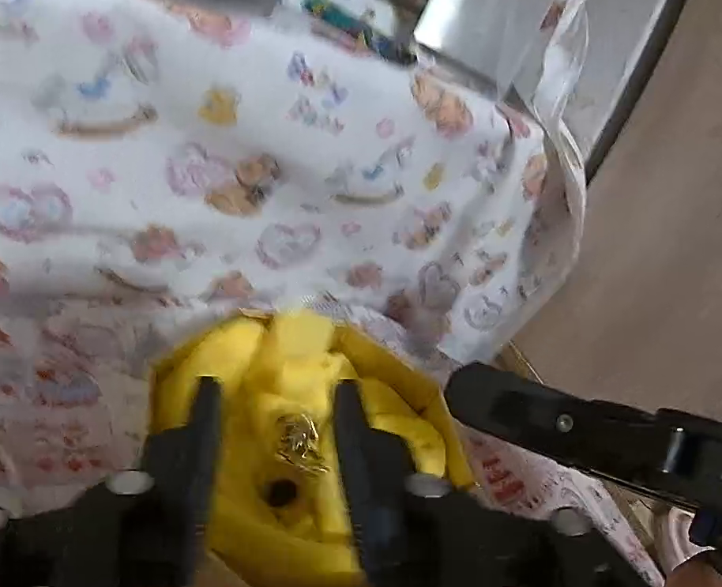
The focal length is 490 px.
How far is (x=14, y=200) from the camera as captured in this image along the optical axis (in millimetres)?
151

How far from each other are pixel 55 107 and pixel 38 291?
0.093 meters

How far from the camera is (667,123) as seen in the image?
28.4 cm

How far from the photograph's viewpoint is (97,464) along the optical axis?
15.3 cm

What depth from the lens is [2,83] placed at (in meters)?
0.119

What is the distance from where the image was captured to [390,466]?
9.2 centimetres

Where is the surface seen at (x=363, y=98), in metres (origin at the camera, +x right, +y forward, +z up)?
(0.003, 0.199, 0.084)

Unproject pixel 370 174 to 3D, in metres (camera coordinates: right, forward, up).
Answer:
(0.005, 0.229, 0.057)

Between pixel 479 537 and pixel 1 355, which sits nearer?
pixel 479 537

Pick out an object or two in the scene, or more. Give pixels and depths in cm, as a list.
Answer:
- yellow-lined box [402,371]: 20.7 cm

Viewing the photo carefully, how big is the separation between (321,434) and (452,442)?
0.052 metres

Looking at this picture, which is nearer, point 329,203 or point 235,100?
point 235,100

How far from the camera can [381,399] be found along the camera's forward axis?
0.204m

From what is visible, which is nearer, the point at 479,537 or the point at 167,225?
the point at 479,537

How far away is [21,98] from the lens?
12.7 centimetres

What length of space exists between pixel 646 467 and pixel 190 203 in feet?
0.643

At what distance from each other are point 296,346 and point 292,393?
0.021 meters

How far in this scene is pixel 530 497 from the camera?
10.45 inches
